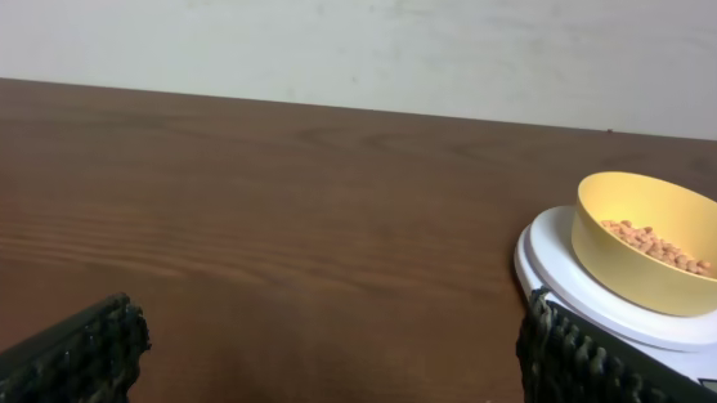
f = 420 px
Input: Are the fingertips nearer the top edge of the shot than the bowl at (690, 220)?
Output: no
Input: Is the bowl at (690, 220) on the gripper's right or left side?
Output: right
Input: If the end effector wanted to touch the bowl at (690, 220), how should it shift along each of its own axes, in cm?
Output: 27.3 to the right, 9.9 down, 20.0 forward
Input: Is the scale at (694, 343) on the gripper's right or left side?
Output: right
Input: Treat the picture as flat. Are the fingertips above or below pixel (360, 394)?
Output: above
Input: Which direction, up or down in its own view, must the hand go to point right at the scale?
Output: down
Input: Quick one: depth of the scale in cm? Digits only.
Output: 25.6
